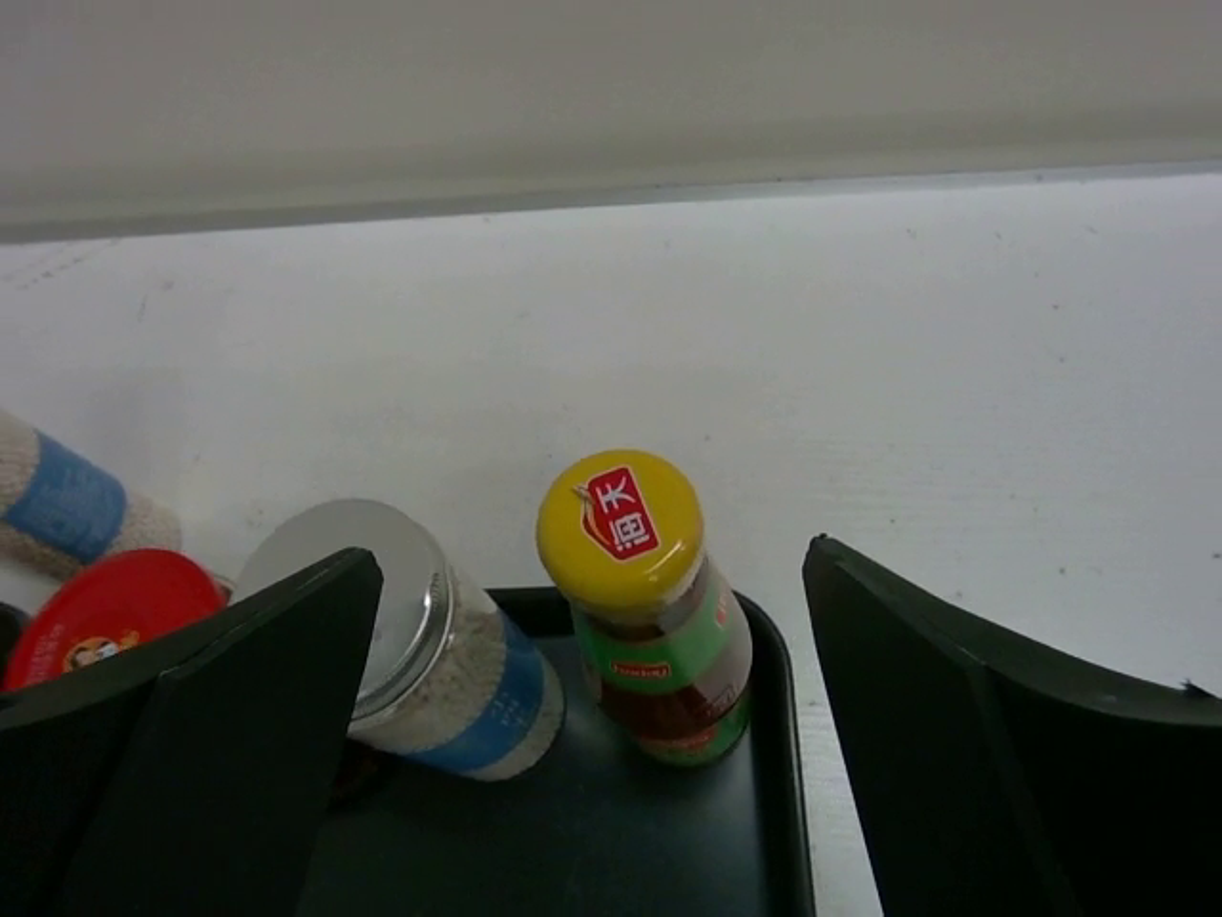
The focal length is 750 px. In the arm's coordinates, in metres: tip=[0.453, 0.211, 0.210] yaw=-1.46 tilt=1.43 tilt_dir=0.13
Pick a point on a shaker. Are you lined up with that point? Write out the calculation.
Shaker: at (430, 660)
Where the gripper would land, going straight down: (589, 562)
Offset right in the picture ≈ -0.050 m
Offset up in the picture ≈ -0.004 m
Picture right, in the arm's axes = (cos(yaw), sin(yaw)) = (cos(-1.46), sin(-1.46)) = (0.111, -0.994)
Picture up, in the arm's axes = (-sin(yaw), cos(yaw)) = (0.994, 0.111)
Move = offset right × picture right + offset up × picture up = -0.050 × (0.111, -0.994) + (-0.004) × (0.994, 0.111) = (-0.010, 0.049) m
Goal = tip + move = (0.453, 0.211) + (-0.010, 0.049) = (0.443, 0.260) m
Distance to move = √((-0.010)² + 0.049²) = 0.050 m
Lined up (within 0.02 m)? 0.050 ≥ 0.02, so no
